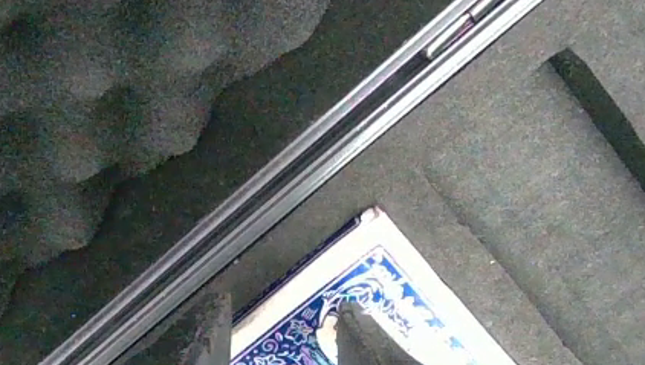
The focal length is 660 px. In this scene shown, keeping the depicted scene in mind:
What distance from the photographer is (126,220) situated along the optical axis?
14.7cm

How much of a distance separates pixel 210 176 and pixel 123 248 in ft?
0.086

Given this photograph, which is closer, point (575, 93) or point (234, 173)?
point (234, 173)

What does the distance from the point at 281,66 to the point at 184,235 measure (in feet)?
0.139

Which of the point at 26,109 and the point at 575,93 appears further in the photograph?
the point at 575,93

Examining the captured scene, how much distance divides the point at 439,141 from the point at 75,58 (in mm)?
76

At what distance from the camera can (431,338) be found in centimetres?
15.0

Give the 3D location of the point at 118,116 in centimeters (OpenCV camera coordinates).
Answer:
(-4.2, -1.3, 13.5)

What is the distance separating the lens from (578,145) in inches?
6.71

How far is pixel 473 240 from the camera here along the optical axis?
0.152 meters

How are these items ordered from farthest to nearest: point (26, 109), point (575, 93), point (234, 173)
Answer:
point (575, 93) → point (234, 173) → point (26, 109)

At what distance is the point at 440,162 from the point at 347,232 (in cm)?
3.8

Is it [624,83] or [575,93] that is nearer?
[624,83]

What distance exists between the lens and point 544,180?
17.2cm

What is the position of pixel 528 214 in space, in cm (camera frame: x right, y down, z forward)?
(5.3, 0.9, 17.4)

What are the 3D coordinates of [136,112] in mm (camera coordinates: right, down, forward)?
(-38, -14, 136)

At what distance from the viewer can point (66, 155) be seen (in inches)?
5.11

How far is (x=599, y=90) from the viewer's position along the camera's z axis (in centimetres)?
14.8

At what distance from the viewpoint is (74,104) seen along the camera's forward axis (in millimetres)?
126

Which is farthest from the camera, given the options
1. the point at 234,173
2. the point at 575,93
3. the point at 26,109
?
the point at 575,93

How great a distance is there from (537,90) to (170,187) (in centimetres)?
9.2

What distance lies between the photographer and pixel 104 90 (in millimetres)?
123

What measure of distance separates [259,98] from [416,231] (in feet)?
0.149
